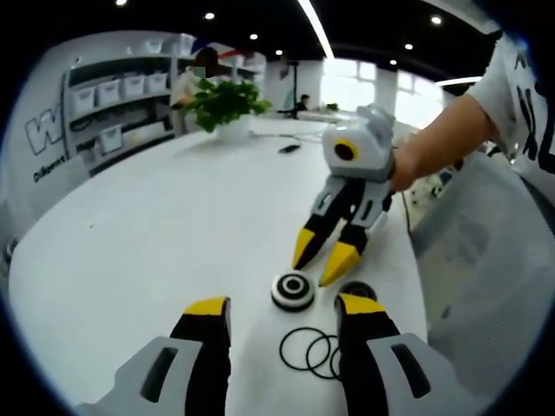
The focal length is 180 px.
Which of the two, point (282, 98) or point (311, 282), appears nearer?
point (311, 282)

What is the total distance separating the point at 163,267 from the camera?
0.637 feet

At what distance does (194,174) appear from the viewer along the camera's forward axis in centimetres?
44.7

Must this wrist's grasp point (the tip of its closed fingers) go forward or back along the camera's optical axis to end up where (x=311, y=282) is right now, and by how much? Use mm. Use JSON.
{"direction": "forward", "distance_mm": 57}

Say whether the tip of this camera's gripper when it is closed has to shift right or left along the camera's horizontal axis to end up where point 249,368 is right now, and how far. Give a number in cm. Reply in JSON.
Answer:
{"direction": "left", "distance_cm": 3.0}

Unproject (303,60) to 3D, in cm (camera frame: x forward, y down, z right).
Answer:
(345.3, -385.0, 57.6)

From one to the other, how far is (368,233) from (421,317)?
12.3 cm

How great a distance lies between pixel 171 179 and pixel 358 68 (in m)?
4.82

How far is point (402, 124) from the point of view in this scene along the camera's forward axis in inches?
128.13

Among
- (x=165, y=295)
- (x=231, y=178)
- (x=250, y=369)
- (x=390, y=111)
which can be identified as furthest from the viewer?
(x=390, y=111)

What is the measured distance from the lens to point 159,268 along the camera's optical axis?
19.2 centimetres

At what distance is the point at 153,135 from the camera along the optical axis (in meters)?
1.79

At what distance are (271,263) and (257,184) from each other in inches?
8.63

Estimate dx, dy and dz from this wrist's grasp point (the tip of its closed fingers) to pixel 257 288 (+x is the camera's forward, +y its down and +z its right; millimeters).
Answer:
(68, 21, -29)

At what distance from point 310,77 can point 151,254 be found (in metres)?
4.91

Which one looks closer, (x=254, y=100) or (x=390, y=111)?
(x=254, y=100)

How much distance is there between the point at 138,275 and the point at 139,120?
8.454 ft

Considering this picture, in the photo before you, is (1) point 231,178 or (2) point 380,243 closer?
(2) point 380,243

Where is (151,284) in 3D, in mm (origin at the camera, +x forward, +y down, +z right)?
(169, 87, -156)

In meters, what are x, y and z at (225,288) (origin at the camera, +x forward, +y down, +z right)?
(0.180, 0.081, -0.059)

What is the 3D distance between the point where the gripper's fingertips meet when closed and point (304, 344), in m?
0.06

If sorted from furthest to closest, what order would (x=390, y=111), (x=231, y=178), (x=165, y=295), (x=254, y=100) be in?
(x=390, y=111), (x=254, y=100), (x=231, y=178), (x=165, y=295)

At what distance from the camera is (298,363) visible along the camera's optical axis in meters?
0.12

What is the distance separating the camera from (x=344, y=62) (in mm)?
3174

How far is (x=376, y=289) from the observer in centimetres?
17.6

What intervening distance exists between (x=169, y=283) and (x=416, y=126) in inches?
196.92

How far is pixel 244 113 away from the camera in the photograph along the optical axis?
658 millimetres
